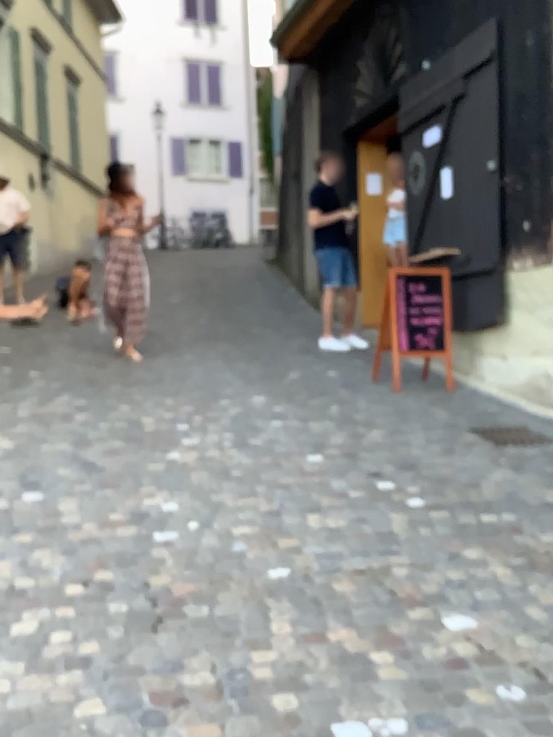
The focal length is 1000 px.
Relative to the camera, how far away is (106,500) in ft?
14.9

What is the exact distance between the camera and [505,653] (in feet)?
9.84

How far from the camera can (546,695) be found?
2.73 metres

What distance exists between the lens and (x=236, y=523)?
4.25m

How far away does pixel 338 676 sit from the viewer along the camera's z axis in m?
2.85

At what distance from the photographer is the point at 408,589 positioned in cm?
353

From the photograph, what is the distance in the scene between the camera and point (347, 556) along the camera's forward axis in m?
3.86

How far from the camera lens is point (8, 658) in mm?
2930

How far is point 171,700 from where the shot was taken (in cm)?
269
